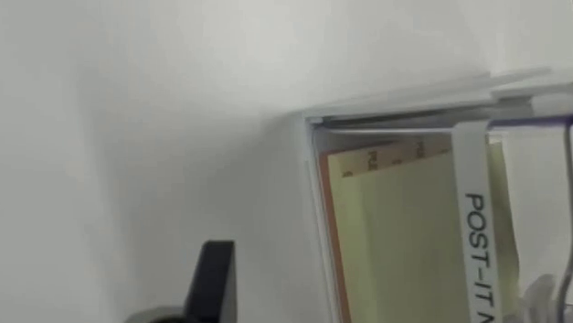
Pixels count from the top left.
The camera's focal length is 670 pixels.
Roughly how far is the point at (8,241) from the point at (390,130) in the actual scene?
Options: 0.127 m | 0.235 m | 0.433 m
0.127 m
From the camera, how far is the point at (390,130)?
Options: 0.123 m | 0.381 m | 0.217 m
0.217 m
How far away from the viewer does the point at (395,312) sit?
Options: 0.246 m | 0.665 m | 1.093 m | 0.405 m
0.246 m
Estimate the distance from the camera to the point at (172,201).
Options: 0.115 m | 0.241 m
0.241 m
Based on this photo, what's the distance between the point at (85,135) and the point at (172,201)?
Options: 0.038 m | 0.057 m
0.038 m
